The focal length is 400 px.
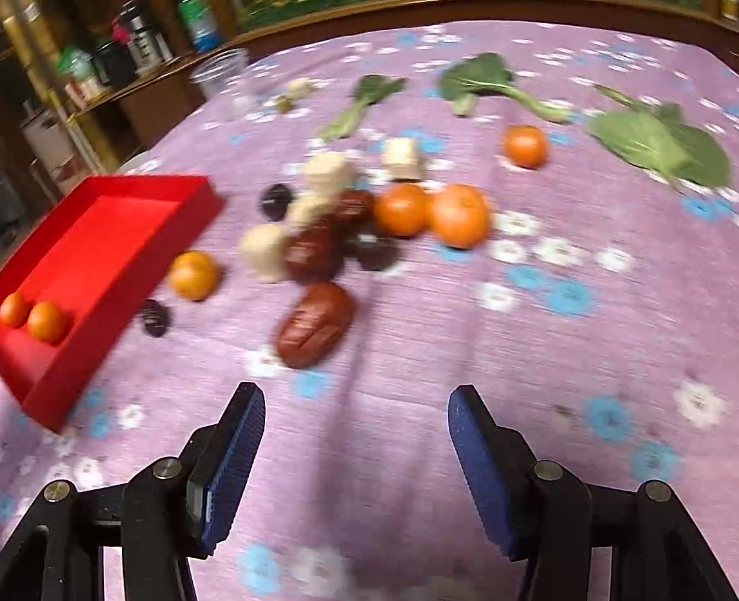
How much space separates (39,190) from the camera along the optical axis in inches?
100.94

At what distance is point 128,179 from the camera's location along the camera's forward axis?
35.4cm

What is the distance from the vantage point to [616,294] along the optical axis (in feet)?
0.596

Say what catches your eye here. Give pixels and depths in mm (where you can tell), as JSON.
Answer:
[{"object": "purple flowered cloth", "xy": [619, 334], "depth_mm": 167}, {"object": "clear cup", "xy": [222, 72]}]

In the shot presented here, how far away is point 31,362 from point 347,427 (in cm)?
28.7

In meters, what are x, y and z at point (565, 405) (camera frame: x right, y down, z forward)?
(0.086, 0.046, 0.154)

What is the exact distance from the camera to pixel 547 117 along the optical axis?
300 mm

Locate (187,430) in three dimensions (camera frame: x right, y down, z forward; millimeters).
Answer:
(-96, 70, 187)

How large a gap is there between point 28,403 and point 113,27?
85.13 inches

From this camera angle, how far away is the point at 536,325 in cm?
18.4

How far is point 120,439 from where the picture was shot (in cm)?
18.9

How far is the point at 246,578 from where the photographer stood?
13.1 cm

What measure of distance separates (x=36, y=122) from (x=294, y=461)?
5072mm

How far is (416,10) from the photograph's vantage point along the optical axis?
1.029 meters

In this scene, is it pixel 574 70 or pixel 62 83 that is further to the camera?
pixel 62 83

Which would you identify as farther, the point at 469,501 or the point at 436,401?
the point at 436,401

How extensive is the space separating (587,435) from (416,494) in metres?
0.076

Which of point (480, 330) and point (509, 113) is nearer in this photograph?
point (480, 330)
